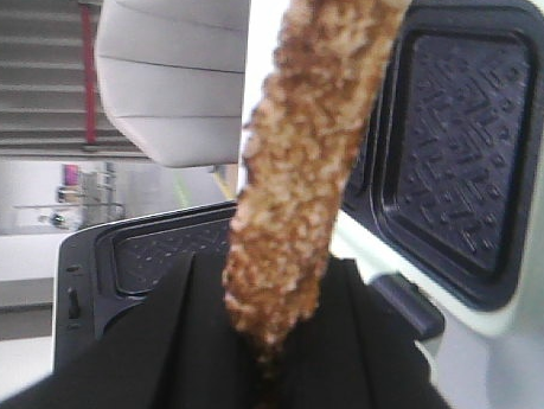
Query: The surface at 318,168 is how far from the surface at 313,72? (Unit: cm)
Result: Roughly 1.4 cm
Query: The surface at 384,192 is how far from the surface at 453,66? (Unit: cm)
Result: Roughly 9.1 cm
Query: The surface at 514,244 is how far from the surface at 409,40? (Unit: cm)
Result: Roughly 13.1 cm
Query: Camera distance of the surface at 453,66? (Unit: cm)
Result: Roughly 28.7 cm
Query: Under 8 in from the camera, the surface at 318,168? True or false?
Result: True
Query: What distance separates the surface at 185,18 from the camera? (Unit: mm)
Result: Roughly 1385 mm
